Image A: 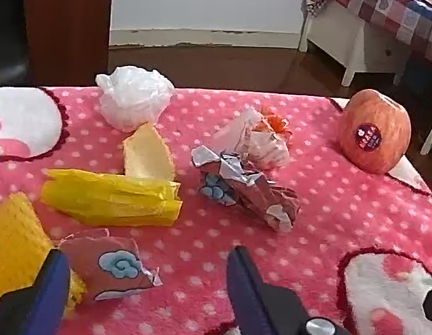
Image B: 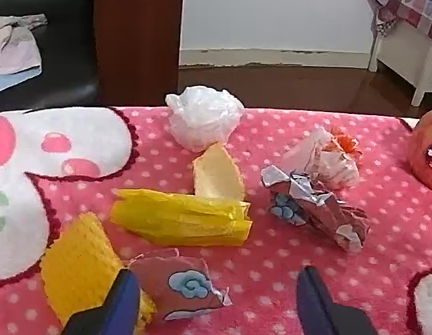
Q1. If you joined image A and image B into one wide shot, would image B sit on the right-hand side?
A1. no

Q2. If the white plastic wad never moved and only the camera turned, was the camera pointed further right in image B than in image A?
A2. no

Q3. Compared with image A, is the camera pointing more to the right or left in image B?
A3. left

